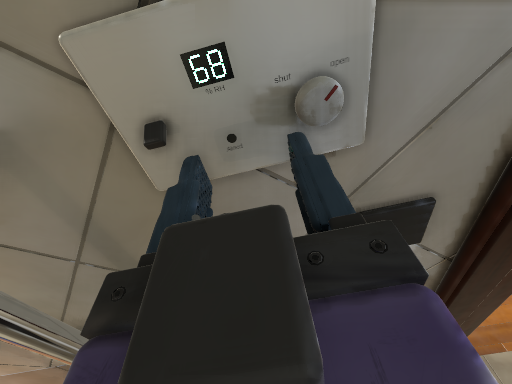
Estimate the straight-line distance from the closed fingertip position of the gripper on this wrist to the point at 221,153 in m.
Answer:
0.036

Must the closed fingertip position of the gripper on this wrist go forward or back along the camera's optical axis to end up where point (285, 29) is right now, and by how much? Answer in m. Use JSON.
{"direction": "back", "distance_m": 0.022}

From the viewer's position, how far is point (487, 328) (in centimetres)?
105.3

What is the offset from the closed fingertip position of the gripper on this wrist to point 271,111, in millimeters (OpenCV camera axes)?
(17, -37, 9)

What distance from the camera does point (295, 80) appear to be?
0.154 metres

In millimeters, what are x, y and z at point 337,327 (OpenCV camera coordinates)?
(18, 30, 53)

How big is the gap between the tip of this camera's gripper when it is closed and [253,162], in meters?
0.036

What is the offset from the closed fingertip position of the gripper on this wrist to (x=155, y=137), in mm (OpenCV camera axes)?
(-60, -16, -2)

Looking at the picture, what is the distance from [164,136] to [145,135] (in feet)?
0.041

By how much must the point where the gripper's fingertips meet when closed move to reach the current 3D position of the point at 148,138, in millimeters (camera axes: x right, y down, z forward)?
(-65, -16, -1)

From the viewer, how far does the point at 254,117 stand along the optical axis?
0.168m

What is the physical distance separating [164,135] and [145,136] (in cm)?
1.2

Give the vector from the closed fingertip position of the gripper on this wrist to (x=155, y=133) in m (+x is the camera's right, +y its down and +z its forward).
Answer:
(-0.061, -0.019, 0.000)

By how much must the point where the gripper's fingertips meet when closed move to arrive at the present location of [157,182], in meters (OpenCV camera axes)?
(-0.077, 0.012, 0.041)

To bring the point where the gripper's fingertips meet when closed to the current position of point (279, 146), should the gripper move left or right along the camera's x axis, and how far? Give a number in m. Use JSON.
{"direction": "right", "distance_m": 0.024}

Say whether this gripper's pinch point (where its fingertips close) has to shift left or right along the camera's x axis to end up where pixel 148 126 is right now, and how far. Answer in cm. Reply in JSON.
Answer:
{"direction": "left", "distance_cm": 6.7}

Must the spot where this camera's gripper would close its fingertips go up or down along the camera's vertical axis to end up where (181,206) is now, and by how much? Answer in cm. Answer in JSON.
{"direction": "down", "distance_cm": 2.7}

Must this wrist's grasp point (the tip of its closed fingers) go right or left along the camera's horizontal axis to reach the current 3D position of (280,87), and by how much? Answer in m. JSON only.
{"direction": "right", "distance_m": 0.022}

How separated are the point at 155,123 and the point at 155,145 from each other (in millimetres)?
16

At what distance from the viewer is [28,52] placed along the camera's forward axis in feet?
0.495
